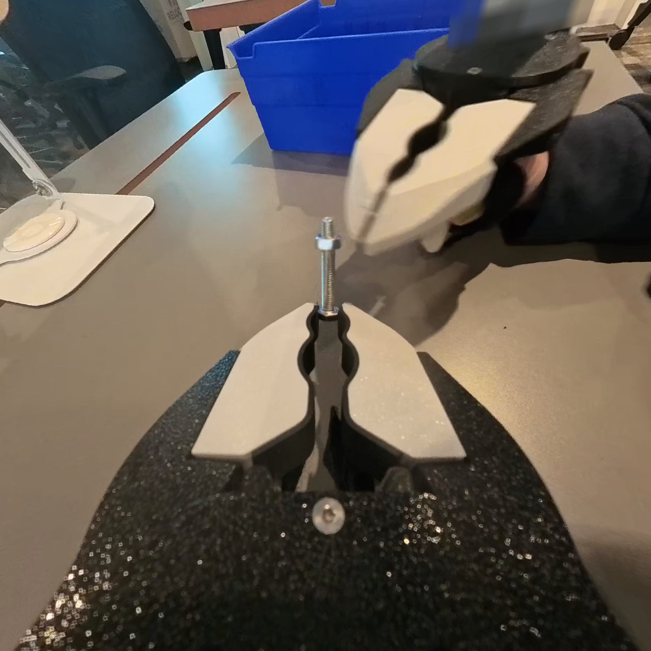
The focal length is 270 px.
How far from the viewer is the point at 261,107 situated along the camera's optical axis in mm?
317

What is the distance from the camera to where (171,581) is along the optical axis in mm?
42

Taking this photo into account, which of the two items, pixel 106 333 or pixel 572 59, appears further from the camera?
pixel 106 333

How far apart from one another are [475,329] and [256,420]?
0.16m

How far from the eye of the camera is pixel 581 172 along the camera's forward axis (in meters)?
0.18

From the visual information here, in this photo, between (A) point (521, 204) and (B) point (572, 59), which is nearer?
(B) point (572, 59)

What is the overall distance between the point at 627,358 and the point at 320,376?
0.18 m

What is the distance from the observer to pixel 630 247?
0.20 metres

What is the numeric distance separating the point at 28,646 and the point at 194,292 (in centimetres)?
22.0

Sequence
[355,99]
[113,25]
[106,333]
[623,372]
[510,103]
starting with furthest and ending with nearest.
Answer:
1. [113,25]
2. [355,99]
3. [106,333]
4. [623,372]
5. [510,103]

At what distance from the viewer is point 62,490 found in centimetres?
15.6

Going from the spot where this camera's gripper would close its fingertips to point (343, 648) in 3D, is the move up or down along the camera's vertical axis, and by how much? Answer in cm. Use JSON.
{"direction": "down", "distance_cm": 5.2}

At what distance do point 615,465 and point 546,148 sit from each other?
14.8 cm

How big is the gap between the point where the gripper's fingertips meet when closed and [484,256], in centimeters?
14.9

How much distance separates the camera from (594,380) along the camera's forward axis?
0.15m

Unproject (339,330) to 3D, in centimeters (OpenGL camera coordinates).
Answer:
(0.6, -0.2, -11.8)

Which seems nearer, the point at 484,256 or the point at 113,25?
the point at 484,256

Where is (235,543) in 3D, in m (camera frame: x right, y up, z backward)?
(-0.015, -0.037, -0.046)

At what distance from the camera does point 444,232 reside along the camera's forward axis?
140mm

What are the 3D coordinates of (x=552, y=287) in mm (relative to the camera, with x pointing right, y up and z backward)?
(157, 26, -189)

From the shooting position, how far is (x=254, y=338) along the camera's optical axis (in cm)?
10.1

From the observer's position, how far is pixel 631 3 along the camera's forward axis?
2153mm

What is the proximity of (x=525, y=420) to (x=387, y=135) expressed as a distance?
0.519 feet

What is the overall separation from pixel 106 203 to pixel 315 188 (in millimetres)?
260

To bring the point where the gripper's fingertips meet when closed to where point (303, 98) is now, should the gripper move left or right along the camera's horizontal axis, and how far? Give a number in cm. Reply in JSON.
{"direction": "left", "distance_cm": 2.4}

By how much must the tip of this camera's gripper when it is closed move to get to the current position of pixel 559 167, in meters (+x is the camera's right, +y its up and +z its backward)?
(0.153, 0.094, -0.035)

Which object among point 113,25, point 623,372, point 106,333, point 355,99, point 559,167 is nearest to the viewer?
point 623,372
